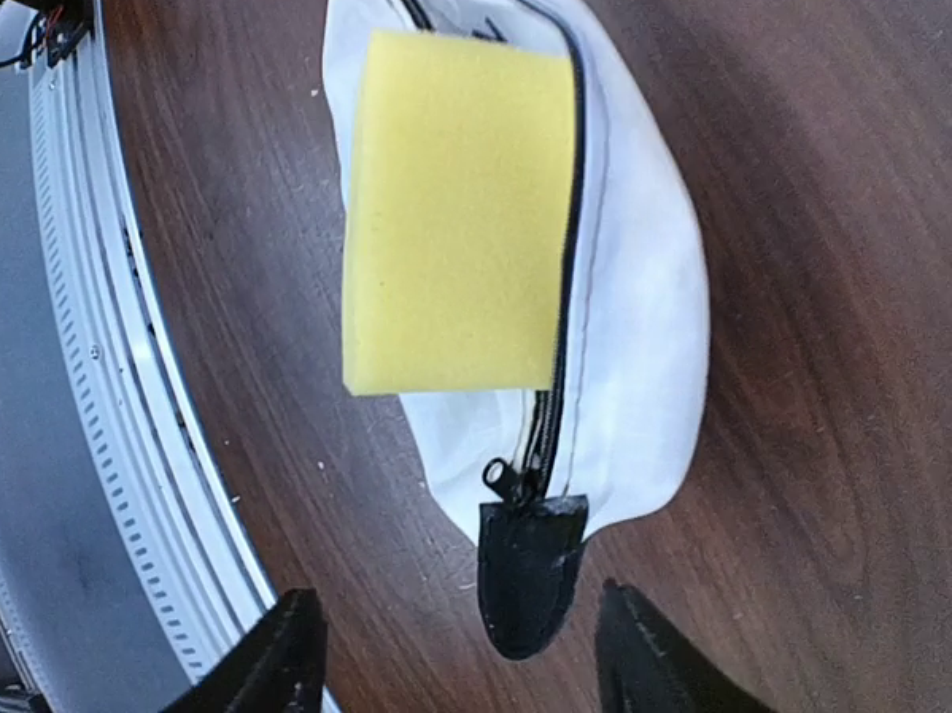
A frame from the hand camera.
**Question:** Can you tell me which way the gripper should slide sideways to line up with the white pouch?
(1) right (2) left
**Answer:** (1) right

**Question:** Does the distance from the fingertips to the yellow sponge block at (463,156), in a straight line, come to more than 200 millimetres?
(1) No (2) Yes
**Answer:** (1) No

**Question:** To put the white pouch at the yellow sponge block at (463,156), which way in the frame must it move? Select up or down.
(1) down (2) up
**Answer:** (2) up

